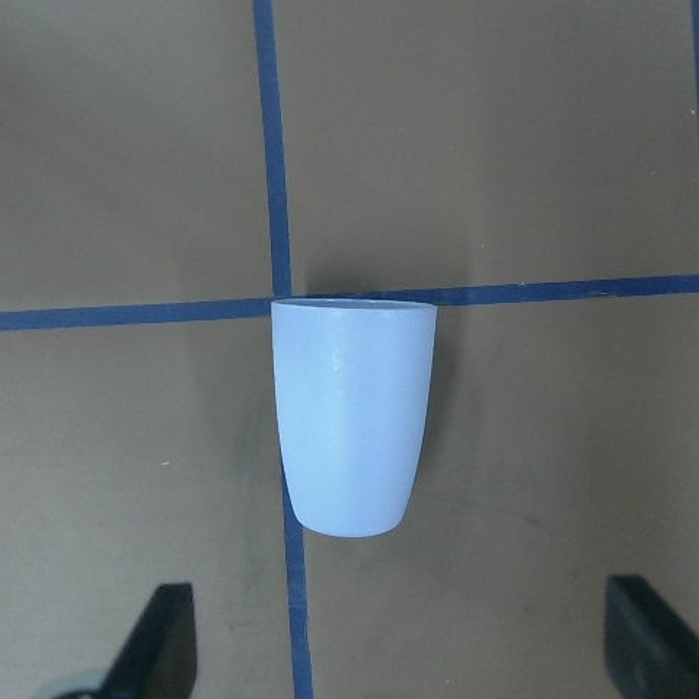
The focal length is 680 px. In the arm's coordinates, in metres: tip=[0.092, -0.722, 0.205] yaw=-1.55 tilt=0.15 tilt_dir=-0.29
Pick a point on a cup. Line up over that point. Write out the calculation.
Cup: pixel (353, 357)
Where the gripper would land: (361, 496)
Error right in the image ≈ -0.003 m
Error up in the image ≈ 0.061 m
Image right, in the arm's axes = (cos(yaw), sin(yaw)) = (cos(-1.55), sin(-1.55)) = (0.021, -1.000)
Image up, in the arm's axes = (-sin(yaw), cos(yaw)) = (1.000, 0.021)
Move = error right · image right + error up · image up = -0.003 · (0.021, -1.000) + 0.061 · (1.000, 0.021) = (0.061, 0.004) m
Goal = tip + move = (0.092, -0.722) + (0.061, 0.004) = (0.153, -0.718) m
Distance to move = √(0.061² + 0.004²) = 0.061 m
Lined up already (within 0.02 m)? 0.061 ≥ 0.02, so no
